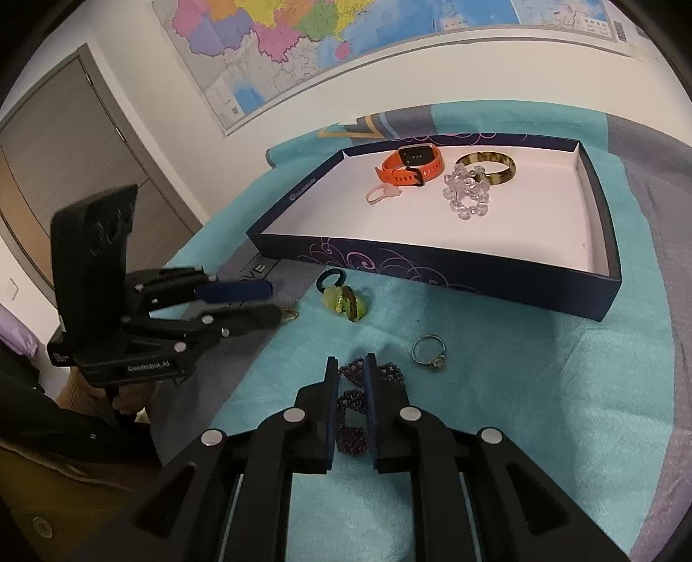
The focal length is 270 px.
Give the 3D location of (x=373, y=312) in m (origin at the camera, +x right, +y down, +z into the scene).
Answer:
(0.016, 0.008, 0.161)

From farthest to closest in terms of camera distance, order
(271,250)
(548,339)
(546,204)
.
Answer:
(271,250)
(546,204)
(548,339)

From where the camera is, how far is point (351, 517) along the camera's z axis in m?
0.088

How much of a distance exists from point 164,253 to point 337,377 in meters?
1.466

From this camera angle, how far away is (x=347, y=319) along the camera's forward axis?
16.7 cm

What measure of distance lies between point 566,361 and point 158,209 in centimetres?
156.0

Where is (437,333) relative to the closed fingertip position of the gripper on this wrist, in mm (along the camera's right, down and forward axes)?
(47, -18, 4)

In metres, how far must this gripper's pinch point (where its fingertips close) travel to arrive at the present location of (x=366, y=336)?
0.029

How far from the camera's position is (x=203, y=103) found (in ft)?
1.796

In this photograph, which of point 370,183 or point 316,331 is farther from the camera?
point 370,183

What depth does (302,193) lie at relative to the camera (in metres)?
0.292

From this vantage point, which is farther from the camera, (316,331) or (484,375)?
(316,331)

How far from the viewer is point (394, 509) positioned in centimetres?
8.5

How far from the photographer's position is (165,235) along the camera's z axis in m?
1.146

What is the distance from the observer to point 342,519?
0.088 m

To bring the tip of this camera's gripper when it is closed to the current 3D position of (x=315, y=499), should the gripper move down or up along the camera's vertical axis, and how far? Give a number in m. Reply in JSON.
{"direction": "down", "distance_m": 0.059}

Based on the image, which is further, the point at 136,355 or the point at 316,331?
the point at 316,331

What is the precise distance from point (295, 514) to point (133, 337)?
13.1cm

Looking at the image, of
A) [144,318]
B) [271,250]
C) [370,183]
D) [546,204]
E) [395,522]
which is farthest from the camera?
[370,183]

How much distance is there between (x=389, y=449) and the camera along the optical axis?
0.067 m

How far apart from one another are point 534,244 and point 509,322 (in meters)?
0.063

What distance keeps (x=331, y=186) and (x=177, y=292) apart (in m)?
0.215

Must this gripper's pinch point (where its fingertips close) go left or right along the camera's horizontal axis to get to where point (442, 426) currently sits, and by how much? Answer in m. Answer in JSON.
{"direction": "right", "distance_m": 0.027}

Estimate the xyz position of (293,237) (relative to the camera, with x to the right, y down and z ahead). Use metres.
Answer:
(-0.042, -0.048, 0.201)

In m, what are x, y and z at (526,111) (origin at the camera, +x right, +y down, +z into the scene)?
(0.224, -0.236, 0.211)

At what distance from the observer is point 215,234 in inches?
15.92

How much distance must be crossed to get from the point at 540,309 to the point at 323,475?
5.46 inches
